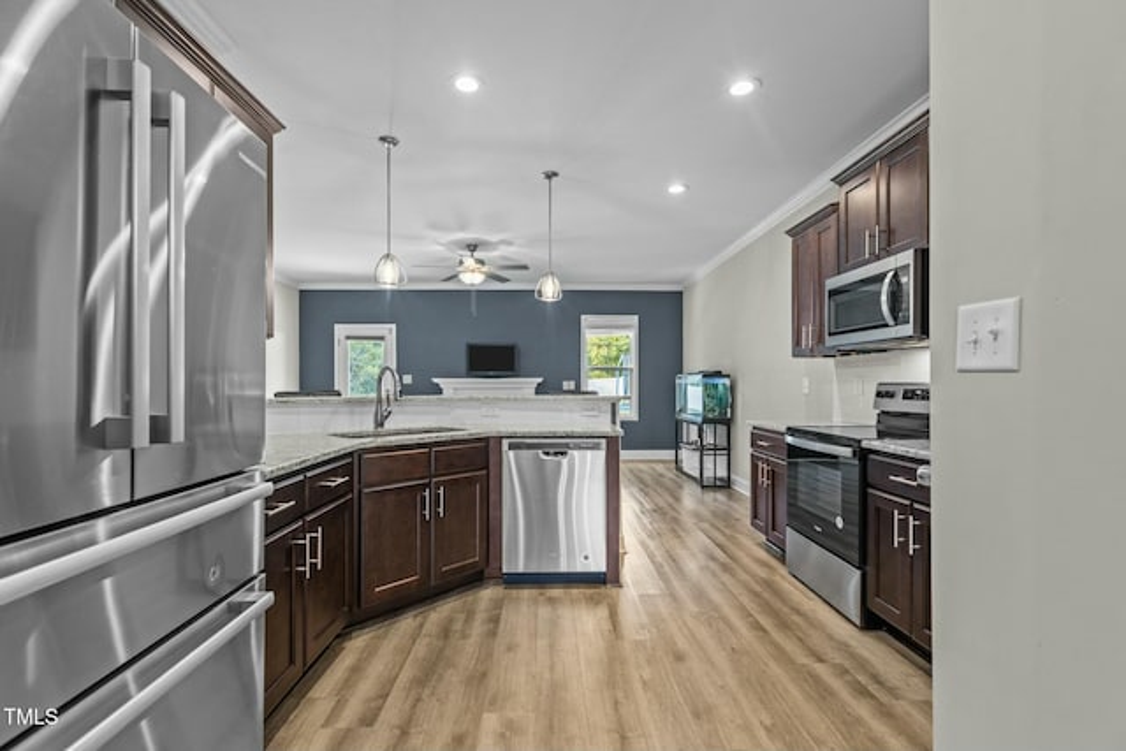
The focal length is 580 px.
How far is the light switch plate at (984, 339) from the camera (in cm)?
87.0
